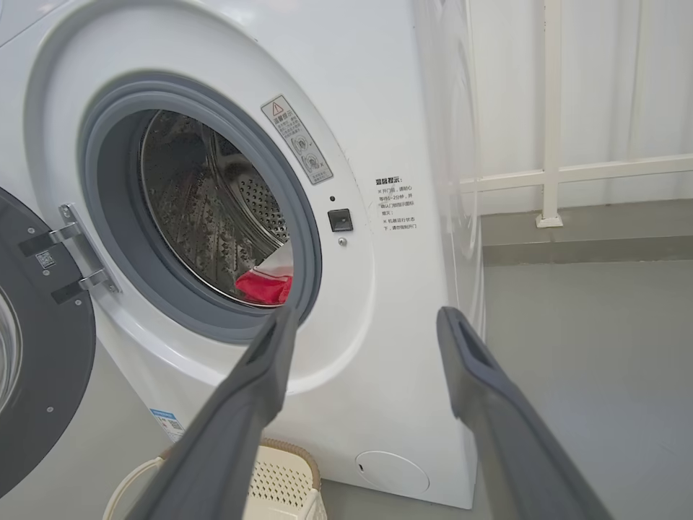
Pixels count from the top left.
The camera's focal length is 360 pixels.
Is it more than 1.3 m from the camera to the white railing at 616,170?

Nope.

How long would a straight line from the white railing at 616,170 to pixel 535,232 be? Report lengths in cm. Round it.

25 cm.

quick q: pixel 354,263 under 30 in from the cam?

Yep.

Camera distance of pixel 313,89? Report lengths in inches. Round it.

10 in.

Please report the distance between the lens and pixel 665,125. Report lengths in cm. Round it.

81 cm.

